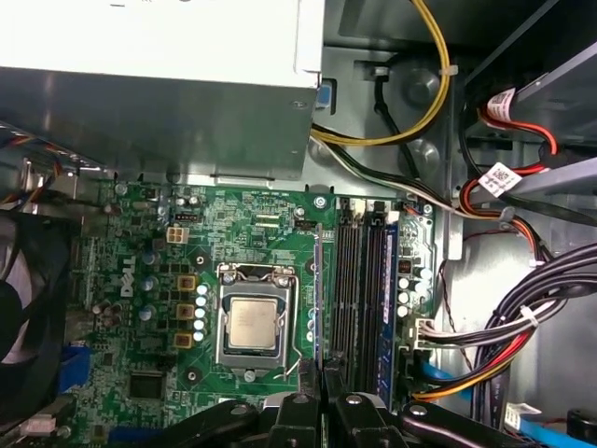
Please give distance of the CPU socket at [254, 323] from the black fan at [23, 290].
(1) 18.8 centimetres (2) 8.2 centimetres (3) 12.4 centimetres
(3)

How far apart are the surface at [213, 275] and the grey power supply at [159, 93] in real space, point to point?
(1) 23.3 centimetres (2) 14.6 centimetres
(2)

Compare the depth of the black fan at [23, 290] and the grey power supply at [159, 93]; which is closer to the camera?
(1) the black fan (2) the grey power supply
(2)

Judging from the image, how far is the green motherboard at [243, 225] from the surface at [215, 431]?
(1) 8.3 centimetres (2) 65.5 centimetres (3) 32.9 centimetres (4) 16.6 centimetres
(4)

